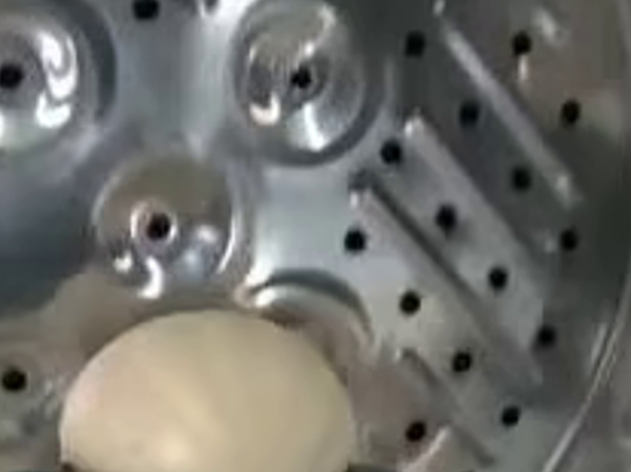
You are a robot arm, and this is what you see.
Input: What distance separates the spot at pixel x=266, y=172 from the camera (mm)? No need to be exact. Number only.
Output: 250
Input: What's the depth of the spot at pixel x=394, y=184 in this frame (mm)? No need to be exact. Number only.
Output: 268
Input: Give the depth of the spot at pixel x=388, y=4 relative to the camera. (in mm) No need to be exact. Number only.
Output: 259
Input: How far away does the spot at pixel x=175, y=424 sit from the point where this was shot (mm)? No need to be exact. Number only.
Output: 217
